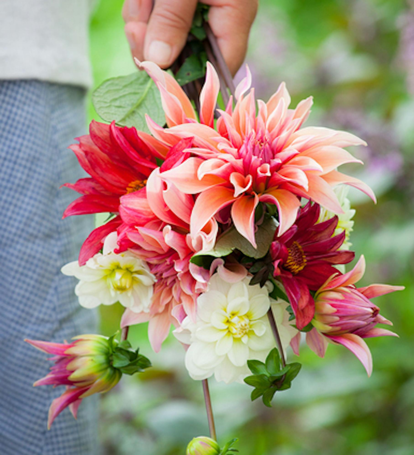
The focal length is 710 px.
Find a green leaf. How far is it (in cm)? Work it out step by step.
Location: (243, 242)
Opposite edges: (191, 258), (274, 233)
Span in pixels = sqrt((274 - 191)**2 + (258 - 233)**2) = 87 px
Real span ~ 5.1 cm
Distance = focal length * real span / span in pixels = 710 * 5.1 / 87 = 41.6 cm
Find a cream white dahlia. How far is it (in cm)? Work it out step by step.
Location: (228, 329)
Opposite edges: (192, 378), (263, 287)
Span in pixels = sqrt((263 - 192)**2 + (378 - 287)**2) = 115 px
Real span ~ 6.9 cm
Distance = focal length * real span / span in pixels = 710 * 6.9 / 115 = 42.6 cm
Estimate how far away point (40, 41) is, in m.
0.601
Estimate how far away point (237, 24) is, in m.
0.556
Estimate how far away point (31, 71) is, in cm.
59.1
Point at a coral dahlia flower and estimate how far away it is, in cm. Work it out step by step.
Location: (250, 152)
Opposite edges: (148, 118), (373, 196)
Span in pixels = sqrt((373 - 148)**2 + (196 - 118)**2) = 238 px
Real span ~ 14.1 cm
Distance = focal length * real span / span in pixels = 710 * 14.1 / 238 = 42.1 cm
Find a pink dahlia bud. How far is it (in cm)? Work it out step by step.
Location: (348, 314)
Opposite edges: (322, 356), (363, 256)
Span in pixels = sqrt((363 - 322)**2 + (356 - 256)**2) = 108 px
Real span ~ 6.5 cm
Distance = focal length * real span / span in pixels = 710 * 6.5 / 108 = 42.7 cm
